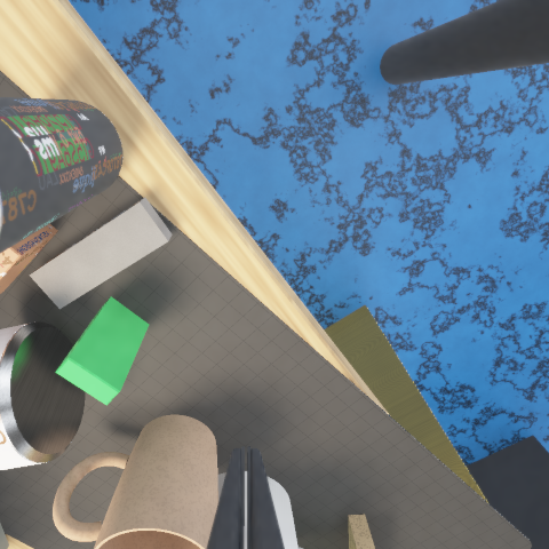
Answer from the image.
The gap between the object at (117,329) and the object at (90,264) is 1.3 centimeters.
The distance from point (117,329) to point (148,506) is 10.5 centimeters.
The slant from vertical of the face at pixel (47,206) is 0 deg.
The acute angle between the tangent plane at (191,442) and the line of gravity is 5 deg.
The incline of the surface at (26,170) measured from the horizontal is 90 deg.
